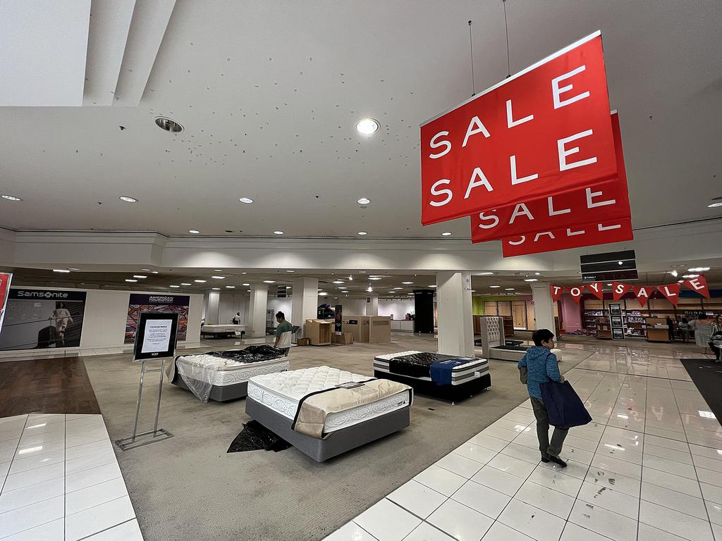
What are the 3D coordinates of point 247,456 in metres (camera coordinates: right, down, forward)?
(-1.17, 1.91, 3.00)

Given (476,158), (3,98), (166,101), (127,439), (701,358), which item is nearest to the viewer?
(476,158)

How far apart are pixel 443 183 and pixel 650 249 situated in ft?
25.4

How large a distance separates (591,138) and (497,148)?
43 centimetres

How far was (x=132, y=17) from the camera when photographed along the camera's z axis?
73.6 inches

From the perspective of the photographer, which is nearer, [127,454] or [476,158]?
[476,158]

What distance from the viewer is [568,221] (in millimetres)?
2527

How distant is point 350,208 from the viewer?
567 centimetres

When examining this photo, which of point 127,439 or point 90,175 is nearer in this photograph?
point 127,439

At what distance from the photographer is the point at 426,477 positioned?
2654 mm

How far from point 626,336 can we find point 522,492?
66.1 ft

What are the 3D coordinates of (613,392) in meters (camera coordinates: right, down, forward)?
(4.75, 2.30, 5.48)

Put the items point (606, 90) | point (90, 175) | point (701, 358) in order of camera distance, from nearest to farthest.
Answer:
1. point (606, 90)
2. point (90, 175)
3. point (701, 358)

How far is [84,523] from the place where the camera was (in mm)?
2047

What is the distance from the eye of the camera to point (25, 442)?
3.26m

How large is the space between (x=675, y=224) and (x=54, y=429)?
37.3 ft

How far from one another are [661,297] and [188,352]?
23.8m

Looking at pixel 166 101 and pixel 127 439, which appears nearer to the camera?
pixel 166 101

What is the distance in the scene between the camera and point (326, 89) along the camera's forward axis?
2.57m

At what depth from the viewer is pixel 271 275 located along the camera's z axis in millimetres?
11523

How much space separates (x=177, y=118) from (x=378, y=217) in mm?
3943

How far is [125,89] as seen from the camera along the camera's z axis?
2.44m

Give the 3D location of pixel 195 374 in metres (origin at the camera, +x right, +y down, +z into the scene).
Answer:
(-2.83, 1.78, 5.00)
